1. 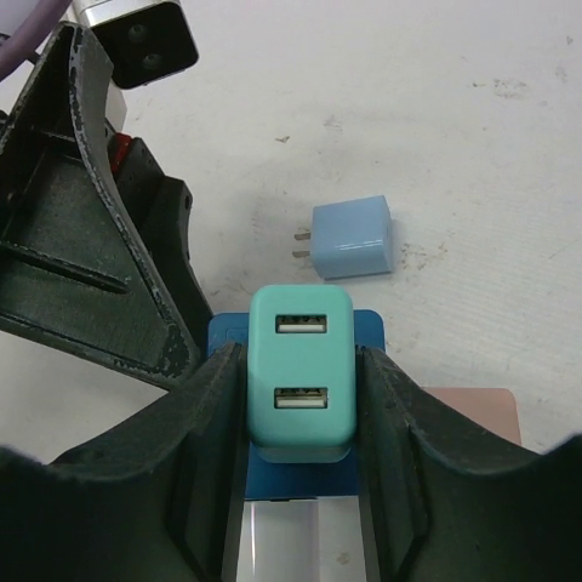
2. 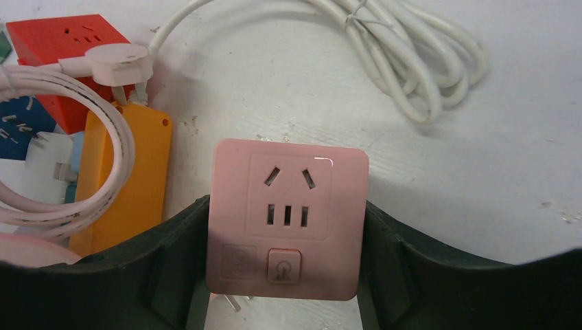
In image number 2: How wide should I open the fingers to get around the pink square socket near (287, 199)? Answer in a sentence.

I'd estimate 56 mm.

